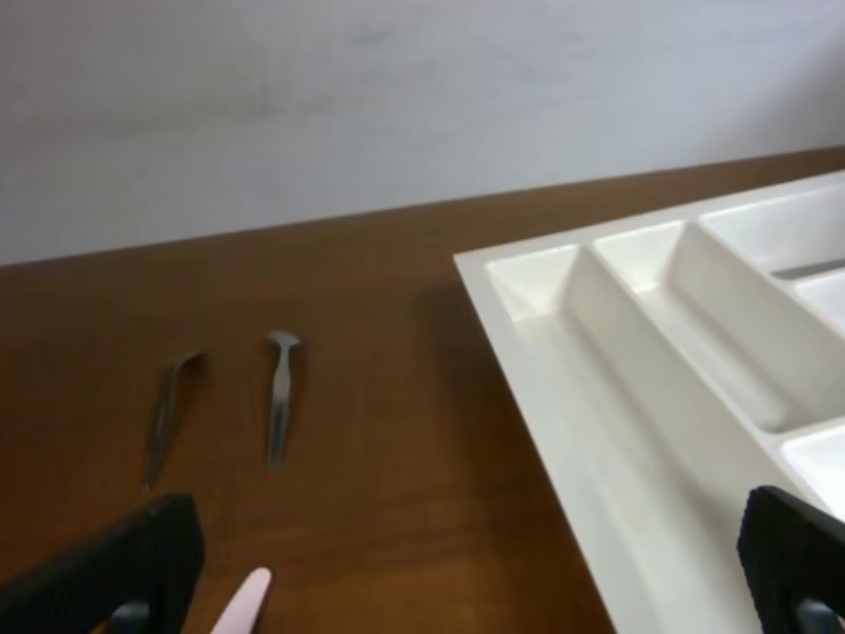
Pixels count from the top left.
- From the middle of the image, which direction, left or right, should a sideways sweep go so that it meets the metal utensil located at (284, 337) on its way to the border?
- Left
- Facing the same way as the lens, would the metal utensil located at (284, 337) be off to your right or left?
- Left
